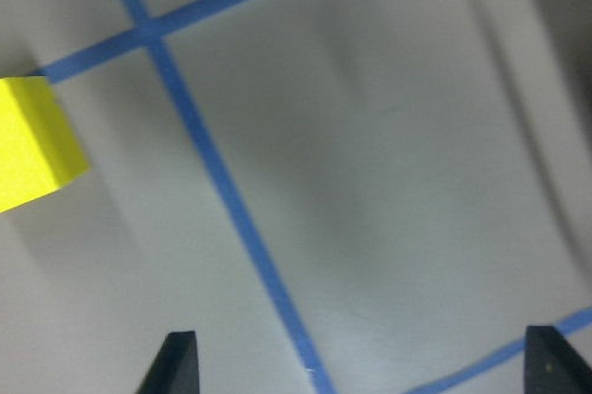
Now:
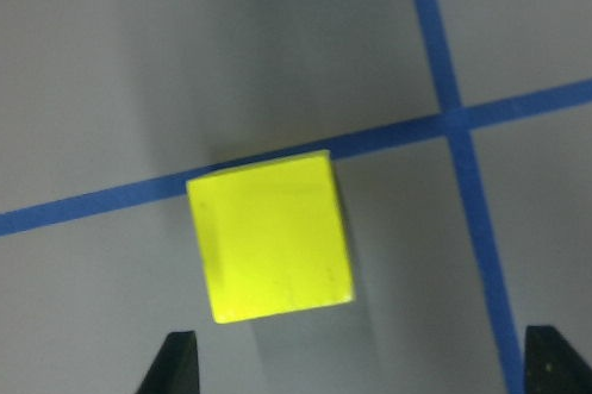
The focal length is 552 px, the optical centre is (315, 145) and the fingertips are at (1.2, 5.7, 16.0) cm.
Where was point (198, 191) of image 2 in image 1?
out of view
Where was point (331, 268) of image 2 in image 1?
[35, 168]
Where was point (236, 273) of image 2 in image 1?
out of view
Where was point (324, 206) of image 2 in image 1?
[15, 120]
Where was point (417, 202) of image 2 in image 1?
[133, 105]
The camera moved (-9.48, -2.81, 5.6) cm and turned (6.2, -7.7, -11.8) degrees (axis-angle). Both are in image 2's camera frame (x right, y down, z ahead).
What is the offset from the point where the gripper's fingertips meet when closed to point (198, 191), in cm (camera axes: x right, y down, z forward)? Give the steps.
In image 1: out of view, so can't triangulate
Depth by eye ~ 19.0 cm
Right of the camera = (x - centre x) * depth / focal length = (198 - 315) * 19.0 / 552 = -4.0 cm
Down from the camera = (y - centre y) * depth / focal length = (191 - 145) * 19.0 / 552 = 1.6 cm
From the fingertips = (right, down, depth) - fingertips = (-4.0, 1.6, 19.0) - (1.2, 5.7, 16.0) = (-5.2, -4.1, 3.0) cm
Would the fingertips close on that exact spot? no
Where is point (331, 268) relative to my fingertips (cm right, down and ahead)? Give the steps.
In image 1: (35, 168)
Lens distortion: small
Without the rotation = (35, 168) rotated by (-6.2, 7.7, 11.8) degrees = (117, 177)
Parallax in x = 117 - 331 = -214 px
Pixels from centre = 117 - 315 = -198 px
Depth = (focal length * move right - pixels from centre * move ahead) / parallax = (552 * (-9.48) - (-198) * 5.6) / (-214) = (-5232.96 - (-1108.8)) / (-214) = -4124.16 / (-214) = 19.3 cm
Right of the camera = (x - centre x) * depth / focal length = (331 - 315) * 19.3 / 552 = 0.6 cm
Down from the camera = (y - centre y) * depth / focal length = (268 - 145) * 19.3 / 552 = 4.3 cm
From the fingertips = (right, down, depth) - fingertips = (0.6, 4.3, 19.3) - (1.2, 5.7, 16.0) = (-0.6, -1.4, 3.3) cm
Would the fingertips close on that exact spot? no
